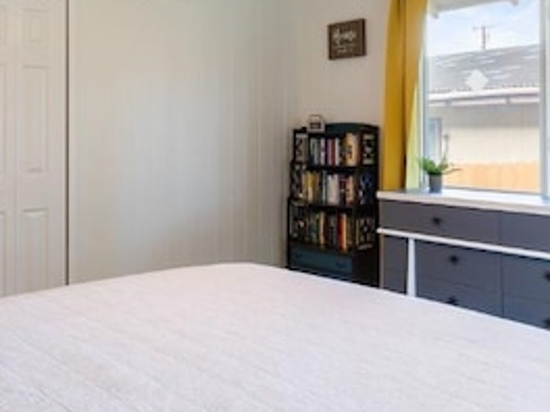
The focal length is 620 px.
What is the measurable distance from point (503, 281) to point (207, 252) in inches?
73.1

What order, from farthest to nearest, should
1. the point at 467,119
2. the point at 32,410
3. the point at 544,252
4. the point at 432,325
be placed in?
the point at 467,119 → the point at 544,252 → the point at 432,325 → the point at 32,410

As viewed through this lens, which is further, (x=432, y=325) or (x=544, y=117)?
(x=544, y=117)

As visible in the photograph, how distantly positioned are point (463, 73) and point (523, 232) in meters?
1.20

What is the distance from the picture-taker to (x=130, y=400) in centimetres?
119

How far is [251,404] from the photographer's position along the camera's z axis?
121 cm

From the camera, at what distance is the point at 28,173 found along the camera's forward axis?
3367mm

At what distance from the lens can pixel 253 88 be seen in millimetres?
4467

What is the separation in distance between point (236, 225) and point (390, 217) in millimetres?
1183

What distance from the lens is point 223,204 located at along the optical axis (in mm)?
4358

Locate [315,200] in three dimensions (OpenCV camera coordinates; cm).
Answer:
(25, -5, 435)

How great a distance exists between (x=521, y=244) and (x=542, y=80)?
1008 mm

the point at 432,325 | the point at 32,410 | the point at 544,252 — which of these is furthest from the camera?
the point at 544,252

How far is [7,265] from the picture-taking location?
3333 millimetres

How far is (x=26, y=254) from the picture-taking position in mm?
3404

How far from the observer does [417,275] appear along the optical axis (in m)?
3.63

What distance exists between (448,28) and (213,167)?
69.6 inches

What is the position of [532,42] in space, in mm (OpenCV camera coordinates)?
(1427, -942, 3660)

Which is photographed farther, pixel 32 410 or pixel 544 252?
pixel 544 252

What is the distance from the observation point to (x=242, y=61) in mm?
4371

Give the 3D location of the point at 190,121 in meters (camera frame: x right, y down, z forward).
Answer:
(-0.58, -0.58, 4.12)

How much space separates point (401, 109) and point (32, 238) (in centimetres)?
237

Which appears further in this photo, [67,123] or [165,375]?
[67,123]
